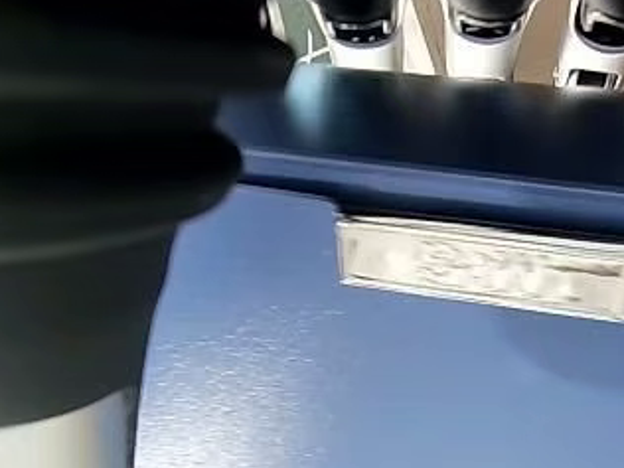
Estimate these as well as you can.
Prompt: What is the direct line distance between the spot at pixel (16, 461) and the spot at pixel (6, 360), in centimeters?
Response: Best guess: 1.4 centimeters.

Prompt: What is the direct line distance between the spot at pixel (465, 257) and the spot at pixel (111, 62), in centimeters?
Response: Best guess: 7.3 centimeters.

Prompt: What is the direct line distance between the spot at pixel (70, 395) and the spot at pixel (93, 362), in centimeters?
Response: Best guess: 0.4 centimeters.

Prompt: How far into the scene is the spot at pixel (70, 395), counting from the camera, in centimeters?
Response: Estimated at 6.7 centimeters.

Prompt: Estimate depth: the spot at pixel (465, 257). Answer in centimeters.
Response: It's roughly 10.9 centimeters from the lens.

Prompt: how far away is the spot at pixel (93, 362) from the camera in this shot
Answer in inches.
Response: About 2.7 inches.

